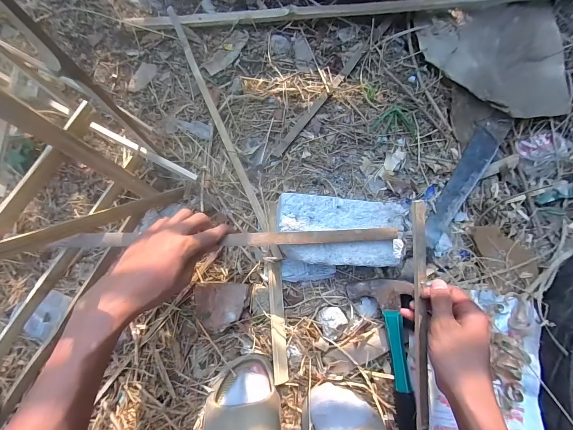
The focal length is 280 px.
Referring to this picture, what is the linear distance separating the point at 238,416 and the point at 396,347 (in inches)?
9.78

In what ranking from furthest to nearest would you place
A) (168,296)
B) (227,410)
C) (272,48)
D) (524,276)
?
(272,48), (524,276), (227,410), (168,296)

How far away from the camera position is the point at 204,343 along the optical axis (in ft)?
1.43

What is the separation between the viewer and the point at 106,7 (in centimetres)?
51.1

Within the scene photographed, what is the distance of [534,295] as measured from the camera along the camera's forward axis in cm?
45.4

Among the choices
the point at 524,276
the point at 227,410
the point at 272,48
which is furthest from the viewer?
the point at 272,48

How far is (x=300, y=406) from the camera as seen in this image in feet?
1.38

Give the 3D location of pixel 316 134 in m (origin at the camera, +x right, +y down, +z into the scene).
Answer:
(0.053, -0.145, 0.503)

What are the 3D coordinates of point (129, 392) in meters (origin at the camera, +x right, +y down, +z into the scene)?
(-0.236, 0.267, 0.421)

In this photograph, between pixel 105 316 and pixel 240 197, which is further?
pixel 240 197

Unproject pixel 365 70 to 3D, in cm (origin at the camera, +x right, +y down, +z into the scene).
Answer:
(15.0, -27.3, 53.0)

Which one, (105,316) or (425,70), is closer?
(105,316)

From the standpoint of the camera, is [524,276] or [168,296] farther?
[524,276]

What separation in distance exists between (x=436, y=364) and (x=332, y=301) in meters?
0.19

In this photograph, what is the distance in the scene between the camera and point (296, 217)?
1.334 ft

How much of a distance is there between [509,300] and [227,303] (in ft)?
1.46

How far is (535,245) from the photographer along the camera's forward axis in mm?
499

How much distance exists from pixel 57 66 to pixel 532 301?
0.66m

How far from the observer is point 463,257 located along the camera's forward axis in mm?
467

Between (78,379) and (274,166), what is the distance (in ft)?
1.22

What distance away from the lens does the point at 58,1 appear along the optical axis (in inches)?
19.85

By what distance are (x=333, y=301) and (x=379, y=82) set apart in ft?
1.34

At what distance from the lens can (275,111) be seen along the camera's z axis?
503 mm
